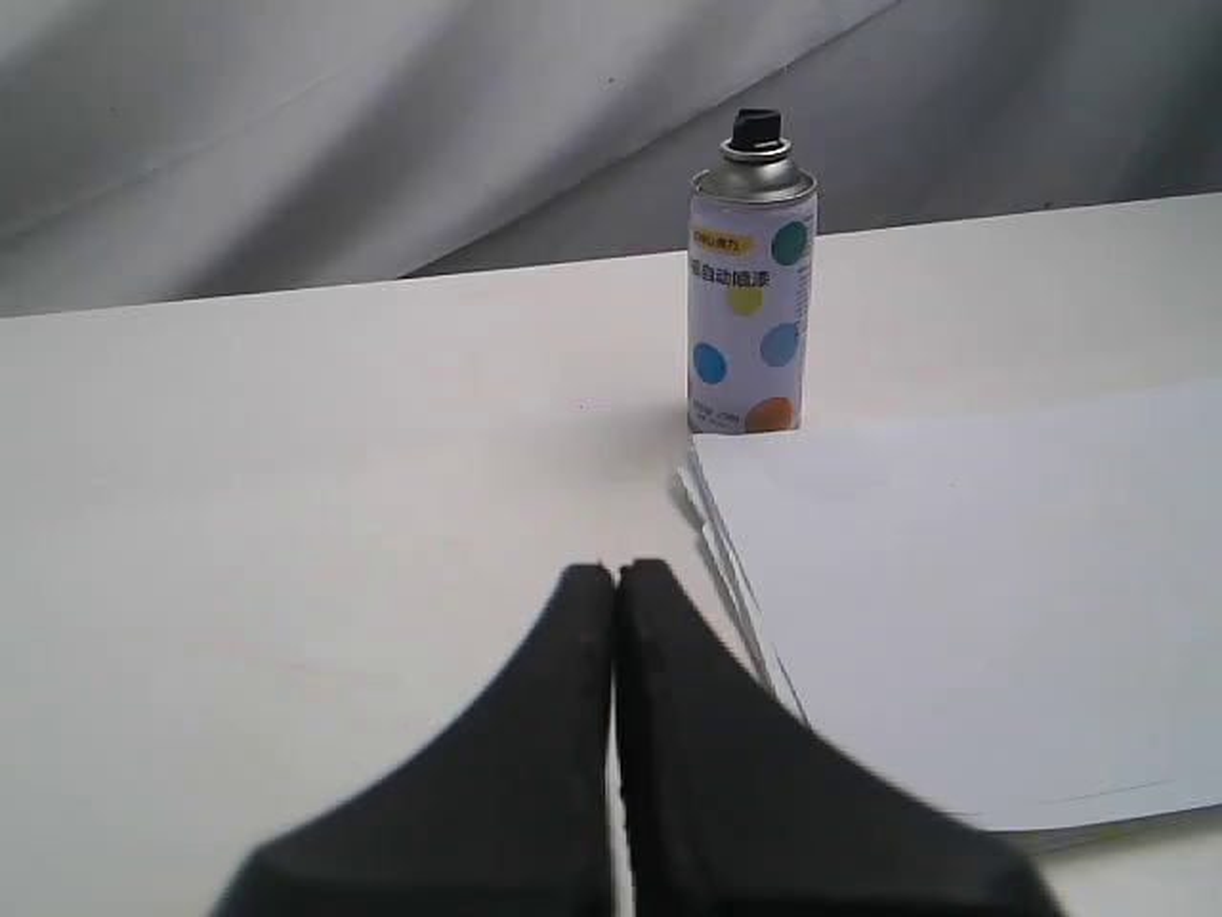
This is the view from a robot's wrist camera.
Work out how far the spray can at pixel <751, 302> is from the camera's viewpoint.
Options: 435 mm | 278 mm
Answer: 435 mm
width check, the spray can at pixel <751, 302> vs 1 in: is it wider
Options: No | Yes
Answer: Yes
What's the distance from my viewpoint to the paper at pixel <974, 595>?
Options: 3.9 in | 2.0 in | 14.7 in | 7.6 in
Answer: 14.7 in
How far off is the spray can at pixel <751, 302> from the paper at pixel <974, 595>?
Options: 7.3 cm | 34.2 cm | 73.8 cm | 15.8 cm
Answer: 15.8 cm
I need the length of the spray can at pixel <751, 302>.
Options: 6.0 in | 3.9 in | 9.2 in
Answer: 6.0 in
